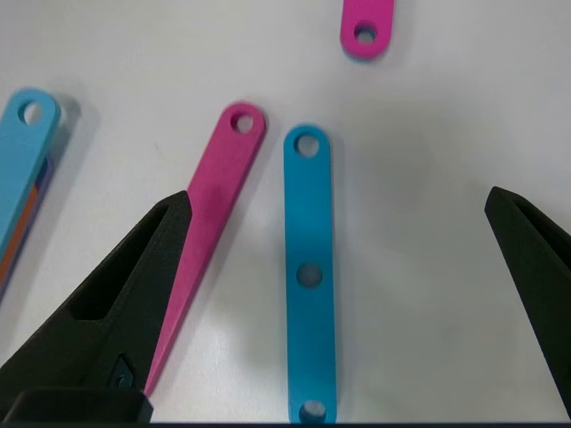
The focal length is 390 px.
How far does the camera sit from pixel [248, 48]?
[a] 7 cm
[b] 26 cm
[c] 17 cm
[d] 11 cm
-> c
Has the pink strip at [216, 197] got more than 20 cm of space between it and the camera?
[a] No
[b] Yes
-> a
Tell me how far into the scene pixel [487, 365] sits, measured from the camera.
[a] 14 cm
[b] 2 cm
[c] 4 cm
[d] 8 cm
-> a
